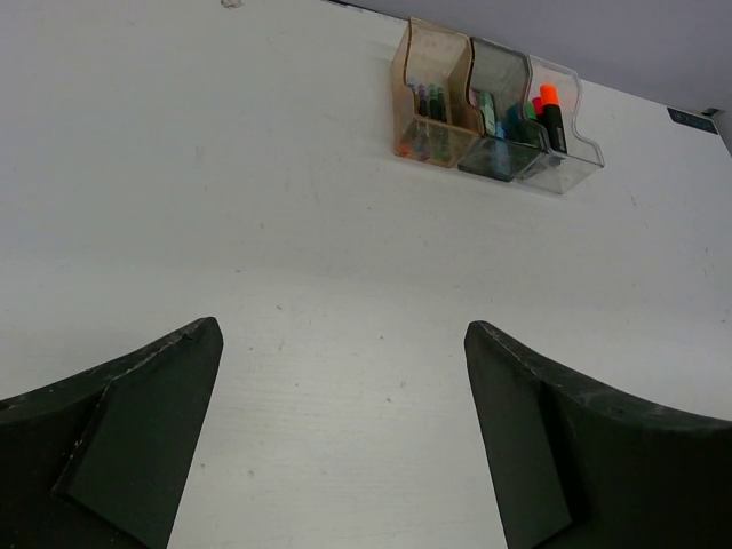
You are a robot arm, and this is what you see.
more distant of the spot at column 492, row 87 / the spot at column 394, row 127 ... the spot at column 492, row 87
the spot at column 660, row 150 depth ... 689 mm
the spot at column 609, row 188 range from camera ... 605 mm
